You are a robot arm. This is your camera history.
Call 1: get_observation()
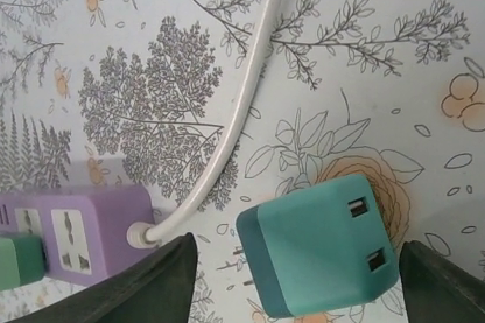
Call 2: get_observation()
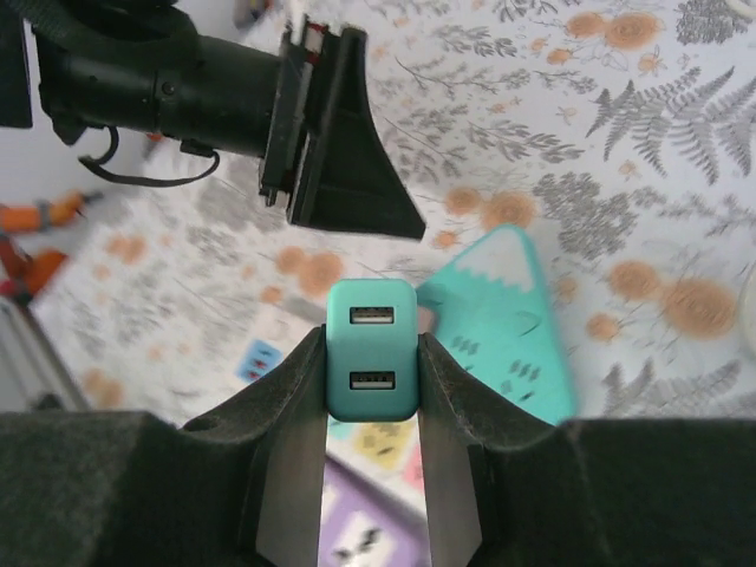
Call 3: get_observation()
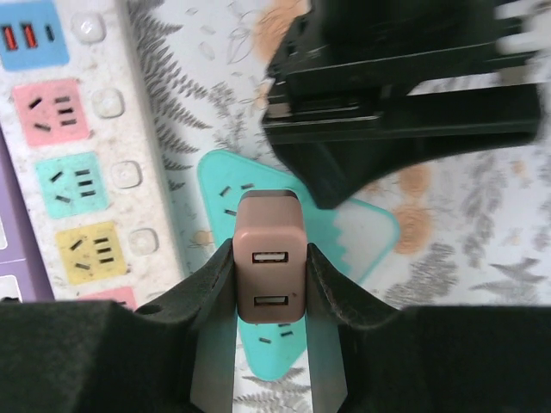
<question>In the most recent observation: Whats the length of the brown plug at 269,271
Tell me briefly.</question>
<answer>Maybe 5.3 cm.</answer>
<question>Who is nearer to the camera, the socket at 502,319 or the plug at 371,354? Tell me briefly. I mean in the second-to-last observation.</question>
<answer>The plug, it seems.</answer>
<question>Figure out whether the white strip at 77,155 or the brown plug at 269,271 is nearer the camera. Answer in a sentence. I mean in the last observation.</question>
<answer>The brown plug is in front.</answer>
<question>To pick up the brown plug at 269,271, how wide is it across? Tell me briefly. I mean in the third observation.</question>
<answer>Close to 2.5 cm.</answer>
